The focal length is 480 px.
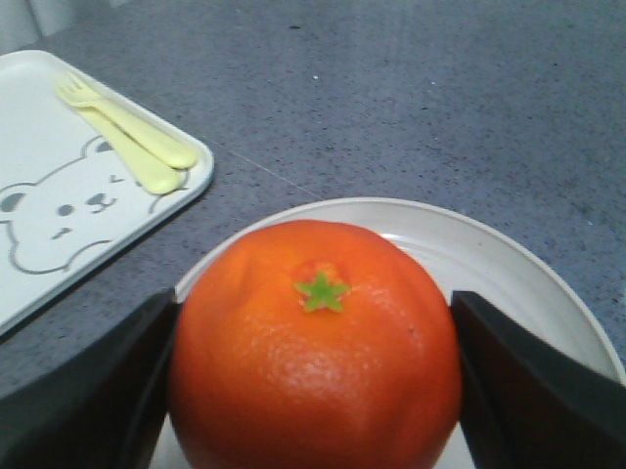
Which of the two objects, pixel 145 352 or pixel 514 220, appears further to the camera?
pixel 514 220

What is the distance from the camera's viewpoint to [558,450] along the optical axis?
71mm

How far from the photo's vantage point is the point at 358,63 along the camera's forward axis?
41.1 cm

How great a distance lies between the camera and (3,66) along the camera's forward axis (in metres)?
0.411

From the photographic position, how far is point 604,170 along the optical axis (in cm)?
30.9

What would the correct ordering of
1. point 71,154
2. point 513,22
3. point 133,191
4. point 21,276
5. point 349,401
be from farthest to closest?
point 513,22
point 71,154
point 133,191
point 21,276
point 349,401

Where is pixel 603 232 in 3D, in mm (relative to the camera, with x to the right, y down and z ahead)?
(164, 11, 275)

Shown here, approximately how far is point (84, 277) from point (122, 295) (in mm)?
28

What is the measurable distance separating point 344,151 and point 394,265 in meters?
0.233

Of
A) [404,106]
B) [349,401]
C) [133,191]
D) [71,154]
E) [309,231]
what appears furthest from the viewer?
[404,106]

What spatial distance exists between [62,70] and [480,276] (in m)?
0.362

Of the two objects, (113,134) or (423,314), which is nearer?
(423,314)

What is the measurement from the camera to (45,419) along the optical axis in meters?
0.065

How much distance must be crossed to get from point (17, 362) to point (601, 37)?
49.7cm

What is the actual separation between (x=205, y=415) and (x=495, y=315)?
60 mm

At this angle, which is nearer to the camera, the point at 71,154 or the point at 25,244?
the point at 25,244

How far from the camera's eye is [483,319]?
0.097 m

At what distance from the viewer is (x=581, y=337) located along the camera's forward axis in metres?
0.209

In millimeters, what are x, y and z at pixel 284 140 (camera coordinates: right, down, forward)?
(-21, -52, 344)

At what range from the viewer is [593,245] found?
10.57 inches

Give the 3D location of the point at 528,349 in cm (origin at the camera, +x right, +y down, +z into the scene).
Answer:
(3.8, 2.4, 8.5)

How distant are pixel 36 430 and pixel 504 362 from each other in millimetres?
74

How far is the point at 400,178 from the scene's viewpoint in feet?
1.023
